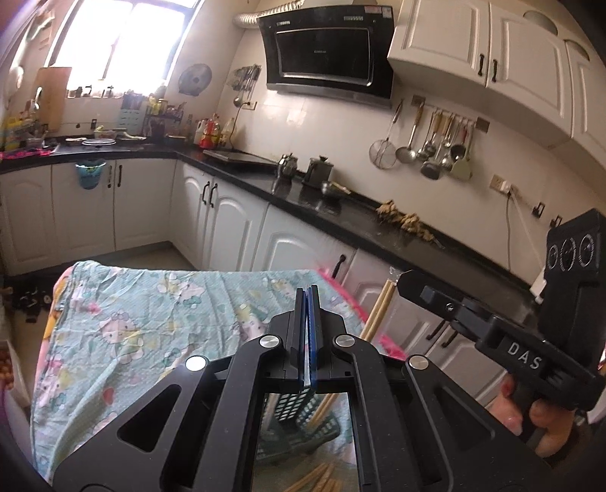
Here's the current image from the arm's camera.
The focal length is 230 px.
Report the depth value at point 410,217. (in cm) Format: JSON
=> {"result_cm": 97.9}
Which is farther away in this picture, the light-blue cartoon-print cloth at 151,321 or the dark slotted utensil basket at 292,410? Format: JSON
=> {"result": "light-blue cartoon-print cloth"}
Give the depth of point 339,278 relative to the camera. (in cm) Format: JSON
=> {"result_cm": 78.2}
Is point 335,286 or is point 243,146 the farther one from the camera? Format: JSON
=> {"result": "point 243,146"}
